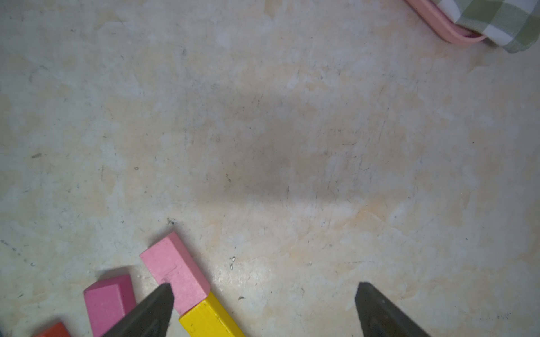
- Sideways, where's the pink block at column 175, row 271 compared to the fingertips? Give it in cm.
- Left by 7.6 centimeters
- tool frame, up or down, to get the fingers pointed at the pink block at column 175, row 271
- Down
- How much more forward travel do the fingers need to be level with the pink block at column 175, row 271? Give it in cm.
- 4.4 centimeters
